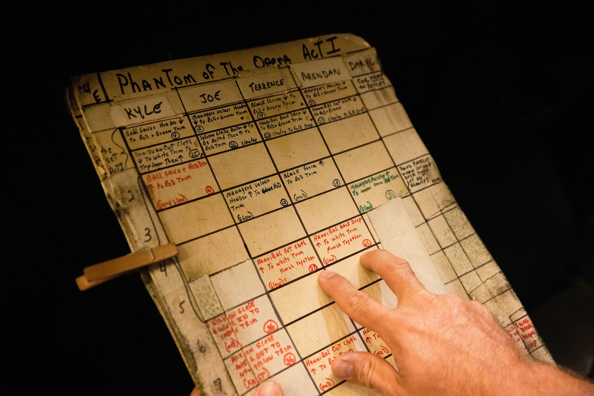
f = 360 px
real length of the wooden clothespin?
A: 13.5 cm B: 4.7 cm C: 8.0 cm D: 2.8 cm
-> C: 8.0 cm
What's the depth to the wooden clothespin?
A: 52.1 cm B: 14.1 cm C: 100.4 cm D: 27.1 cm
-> D: 27.1 cm
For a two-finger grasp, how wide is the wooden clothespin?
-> 1.2 cm.
